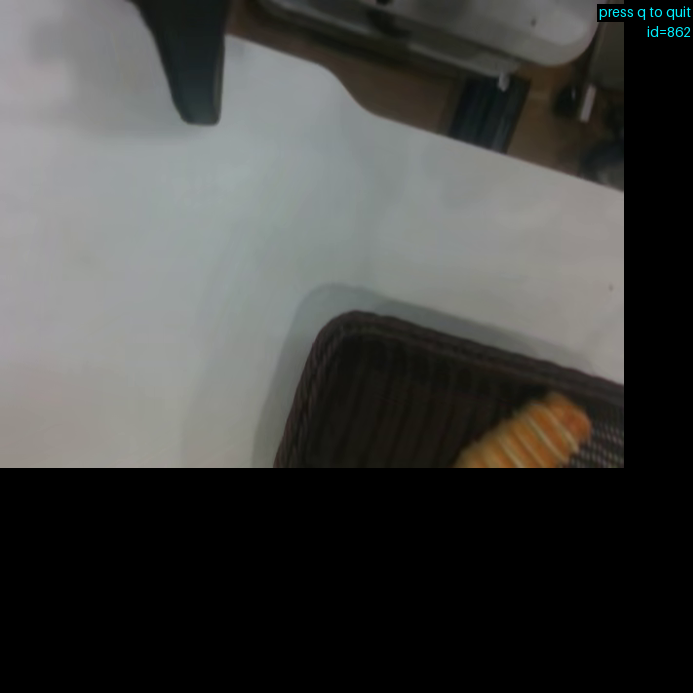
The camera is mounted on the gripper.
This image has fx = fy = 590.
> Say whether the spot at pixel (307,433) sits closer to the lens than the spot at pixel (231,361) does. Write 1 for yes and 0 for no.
1
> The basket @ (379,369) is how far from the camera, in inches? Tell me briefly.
21.2 inches or so.
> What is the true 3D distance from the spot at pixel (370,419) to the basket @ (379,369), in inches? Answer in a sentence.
They're about 1.9 inches apart.
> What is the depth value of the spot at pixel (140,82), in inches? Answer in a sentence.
I'd say 19.3 inches.
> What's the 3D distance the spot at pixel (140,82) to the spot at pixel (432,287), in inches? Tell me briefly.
12.3 inches
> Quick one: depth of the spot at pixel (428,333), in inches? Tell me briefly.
About 17.9 inches.
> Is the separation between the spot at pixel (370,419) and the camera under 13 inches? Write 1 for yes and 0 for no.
0
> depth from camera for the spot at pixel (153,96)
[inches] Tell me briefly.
Approximately 19.4 inches.
